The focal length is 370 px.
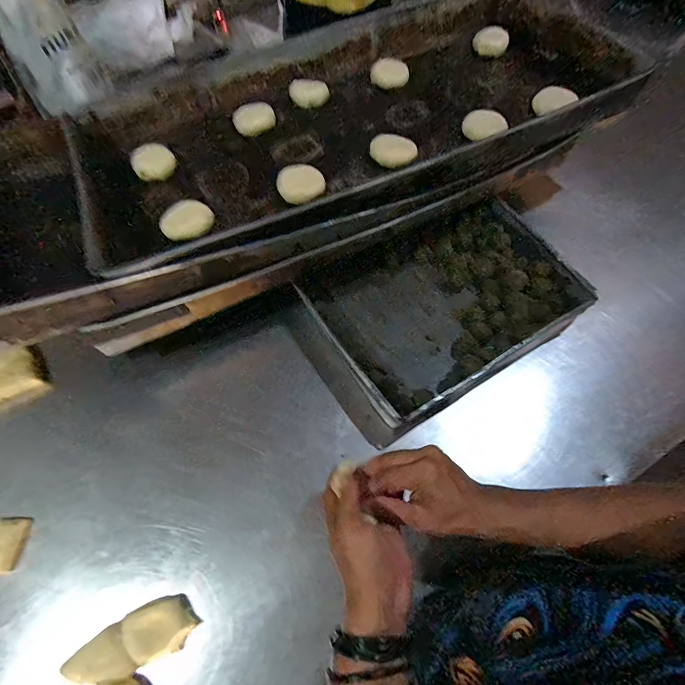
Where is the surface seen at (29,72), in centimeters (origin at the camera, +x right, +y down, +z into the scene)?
(-130.0, -112.0, 154.3)

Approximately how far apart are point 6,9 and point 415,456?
214.5 centimetres

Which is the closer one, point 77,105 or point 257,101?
point 257,101

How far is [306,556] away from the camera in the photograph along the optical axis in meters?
0.45

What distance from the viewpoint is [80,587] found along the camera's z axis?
435 mm

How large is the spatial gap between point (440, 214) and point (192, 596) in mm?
639

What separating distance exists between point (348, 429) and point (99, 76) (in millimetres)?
2139

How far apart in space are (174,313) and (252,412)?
0.17 metres

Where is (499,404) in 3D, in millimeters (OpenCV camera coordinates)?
(247, 97, 583)

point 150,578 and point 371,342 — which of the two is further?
point 371,342

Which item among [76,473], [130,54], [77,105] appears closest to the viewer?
[76,473]

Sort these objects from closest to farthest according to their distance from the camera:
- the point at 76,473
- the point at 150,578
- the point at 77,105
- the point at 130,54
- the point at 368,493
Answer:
1. the point at 368,493
2. the point at 150,578
3. the point at 76,473
4. the point at 77,105
5. the point at 130,54

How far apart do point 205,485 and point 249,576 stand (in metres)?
0.12

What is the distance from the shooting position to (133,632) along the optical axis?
401mm

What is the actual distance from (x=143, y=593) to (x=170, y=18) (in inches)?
111.98

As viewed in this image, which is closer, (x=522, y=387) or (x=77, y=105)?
(x=522, y=387)

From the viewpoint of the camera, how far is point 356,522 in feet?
1.07

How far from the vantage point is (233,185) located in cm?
55.3

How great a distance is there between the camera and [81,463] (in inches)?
19.77

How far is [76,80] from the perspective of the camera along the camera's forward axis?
1.62 meters

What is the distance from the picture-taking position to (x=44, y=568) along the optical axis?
44.8cm

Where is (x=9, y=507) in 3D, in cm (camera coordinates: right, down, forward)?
(-43.2, 21.4, 48.2)

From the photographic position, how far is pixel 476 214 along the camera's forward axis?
2.033ft
